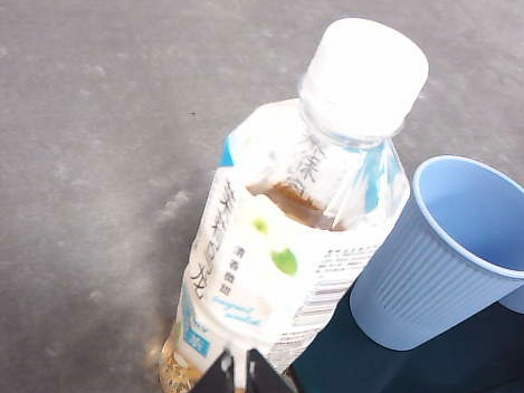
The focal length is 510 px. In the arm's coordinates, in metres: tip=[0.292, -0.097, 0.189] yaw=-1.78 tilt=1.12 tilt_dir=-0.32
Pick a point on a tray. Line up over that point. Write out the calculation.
Tray: at (456, 366)
Where the gripper would land: below the image
Gap right in the image: about 0.178 m
Gap up in the image: about 0.107 m
Image right, in the arm's axes = (cos(yaw), sin(yaw)) = (cos(-1.78), sin(-1.78)) = (-0.208, -0.978)
Image up, in the arm's axes = (-sin(yaw), cos(yaw)) = (0.978, -0.208)
Move = gap right * image right + gap up * image up = 0.178 * (-0.208, -0.978) + 0.107 * (0.978, -0.208) = (0.068, -0.196) m
Target = tip + move = (0.292, -0.097) + (0.068, -0.196) = (0.360, -0.293) m
Length of the move = sqrt(0.068^2 + (-0.196)^2) = 0.207 m
Lined up already (within 0.02 m)? 0.207 >= 0.02, so no
